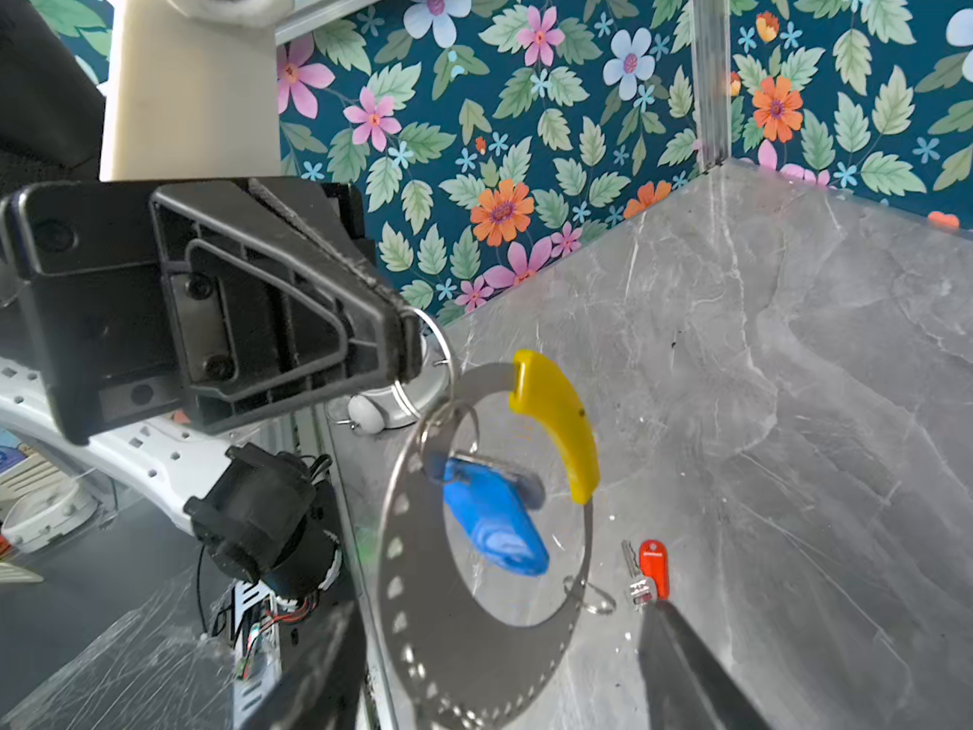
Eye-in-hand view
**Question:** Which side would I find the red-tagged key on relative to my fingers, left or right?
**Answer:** right

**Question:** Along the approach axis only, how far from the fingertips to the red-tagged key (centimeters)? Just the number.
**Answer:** 23

